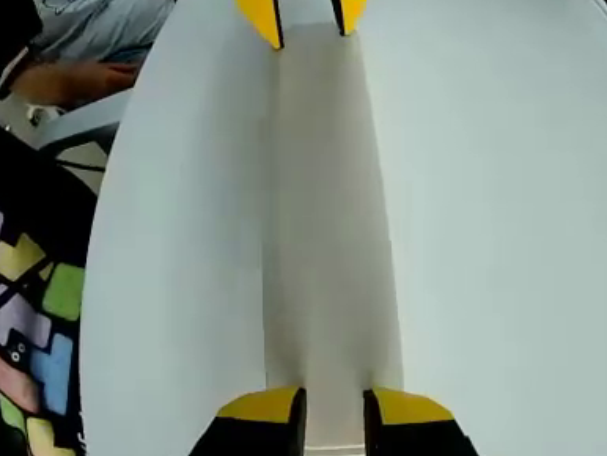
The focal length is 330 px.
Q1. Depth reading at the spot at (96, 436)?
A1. About 0.142 meters.

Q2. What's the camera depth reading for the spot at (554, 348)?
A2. About 0.137 meters.

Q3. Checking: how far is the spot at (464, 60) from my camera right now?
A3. About 0.211 meters.

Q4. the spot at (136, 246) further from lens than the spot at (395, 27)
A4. No.

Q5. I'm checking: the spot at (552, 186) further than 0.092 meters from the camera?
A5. Yes.

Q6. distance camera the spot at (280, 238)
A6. About 0.141 meters.

